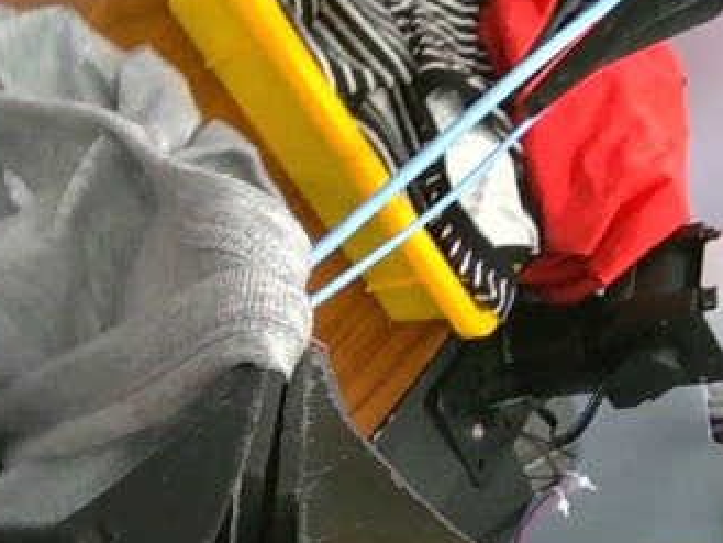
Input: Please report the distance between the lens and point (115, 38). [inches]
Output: Approx. 15 inches.
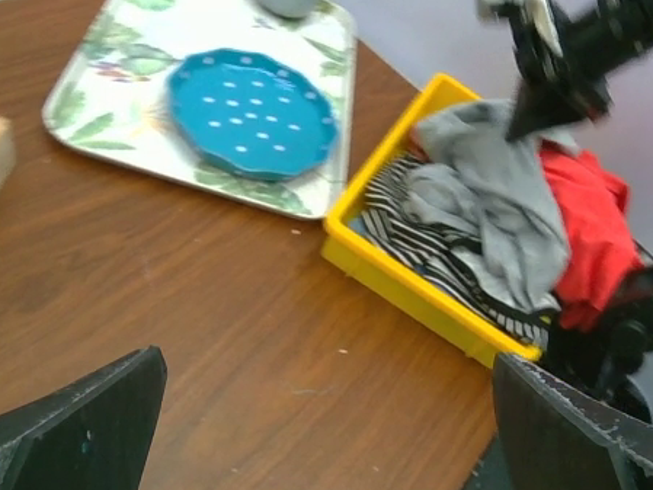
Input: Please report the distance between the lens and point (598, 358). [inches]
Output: Approx. 22 inches.
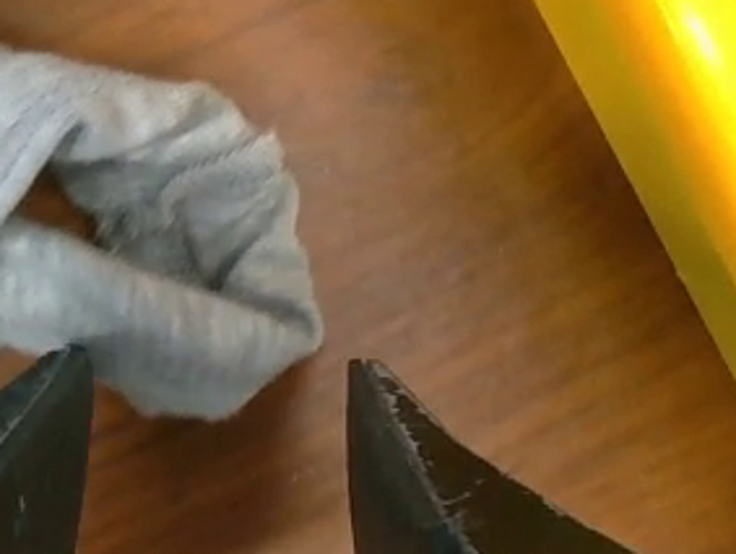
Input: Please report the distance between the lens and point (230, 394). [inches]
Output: Approx. 6 inches.
